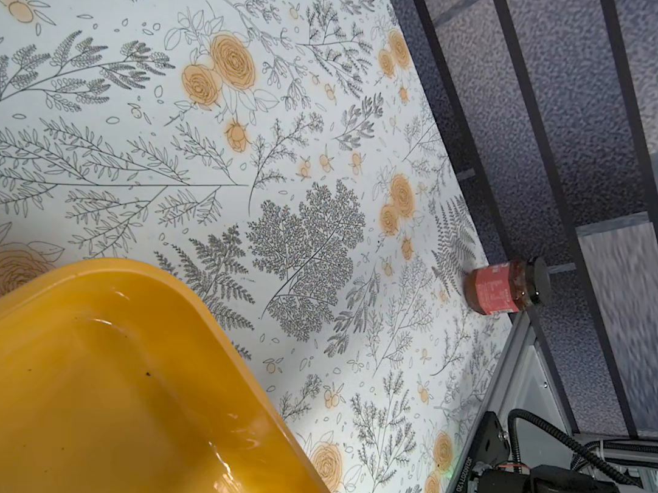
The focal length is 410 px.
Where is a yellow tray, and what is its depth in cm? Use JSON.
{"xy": [87, 403], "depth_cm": 21.4}
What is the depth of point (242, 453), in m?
0.256
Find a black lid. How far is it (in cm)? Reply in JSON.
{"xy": [537, 266], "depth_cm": 46.6}
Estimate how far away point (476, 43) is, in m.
0.506
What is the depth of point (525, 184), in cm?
56.1
